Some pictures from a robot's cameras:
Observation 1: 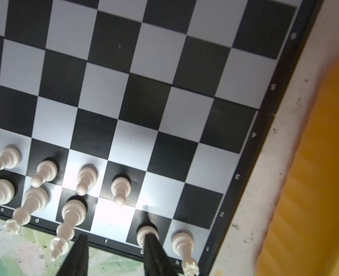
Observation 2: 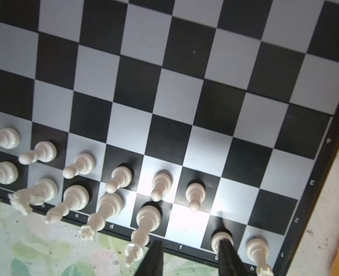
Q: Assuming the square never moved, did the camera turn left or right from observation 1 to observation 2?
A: left
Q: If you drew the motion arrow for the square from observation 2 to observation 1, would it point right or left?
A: left
